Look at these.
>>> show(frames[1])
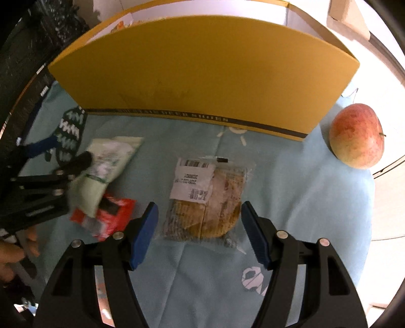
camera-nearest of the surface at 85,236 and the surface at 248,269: the surface at 248,269
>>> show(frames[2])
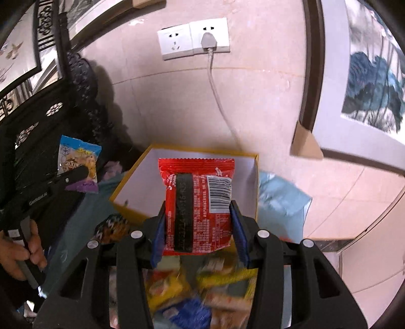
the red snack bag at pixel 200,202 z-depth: 0.10 m
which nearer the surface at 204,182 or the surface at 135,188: the surface at 204,182
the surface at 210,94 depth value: 0.36 m
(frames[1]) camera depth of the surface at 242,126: 0.16 m
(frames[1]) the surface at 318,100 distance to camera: 0.09 m
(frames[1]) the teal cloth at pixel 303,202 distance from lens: 0.13 m
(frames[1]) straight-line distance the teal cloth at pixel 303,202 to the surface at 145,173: 0.17 m
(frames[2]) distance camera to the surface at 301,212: 0.36 m
